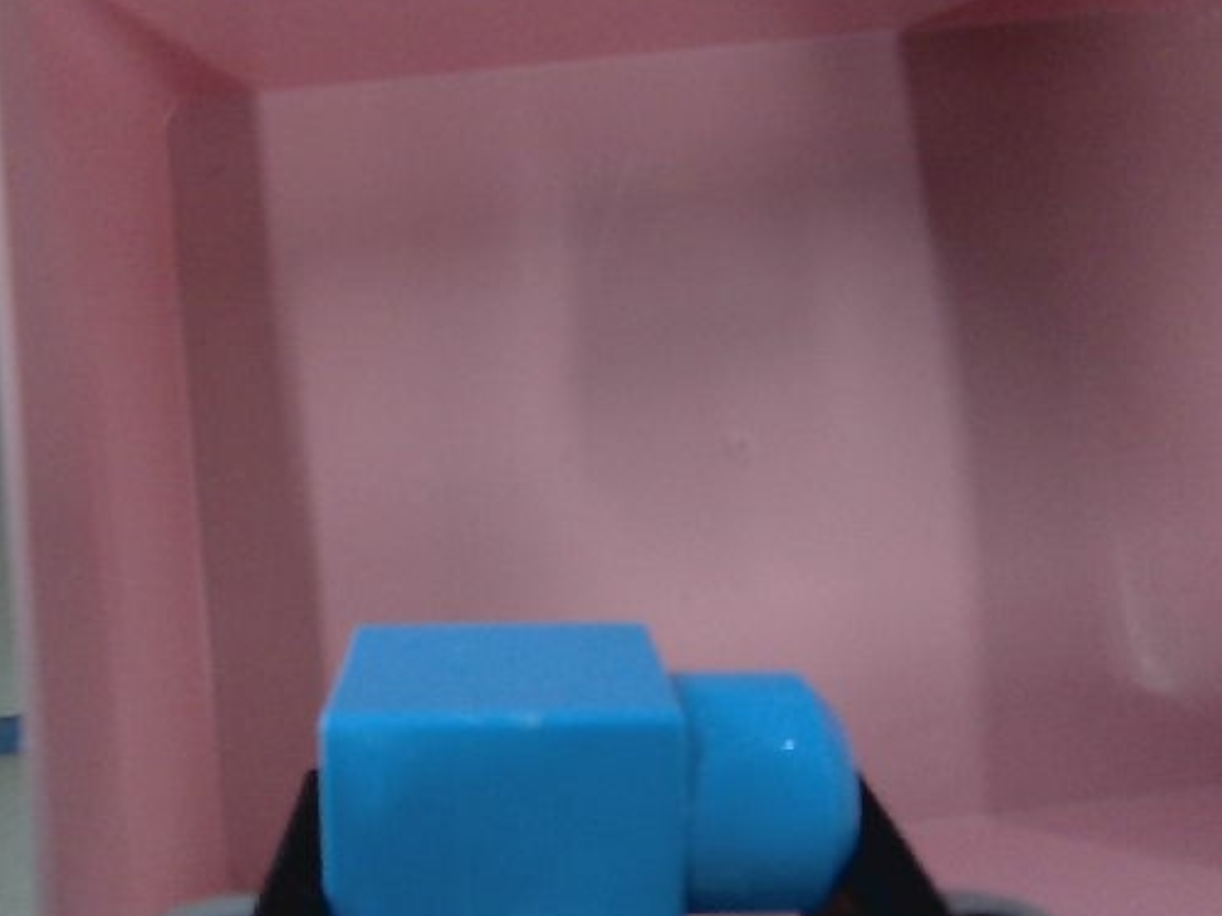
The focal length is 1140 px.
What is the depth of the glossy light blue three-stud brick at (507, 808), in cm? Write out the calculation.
Actual size ≈ 3.6 cm
Edge pixels: (322, 808), (686, 808)
Size in the image = 686 − 322 = 364 px
Distance from the camera = focal length × actual size / size in the image = 1140 × 3.6 / 364 = 11.3 cm
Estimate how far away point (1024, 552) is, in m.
0.319
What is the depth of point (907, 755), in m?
0.317
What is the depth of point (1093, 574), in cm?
31.9
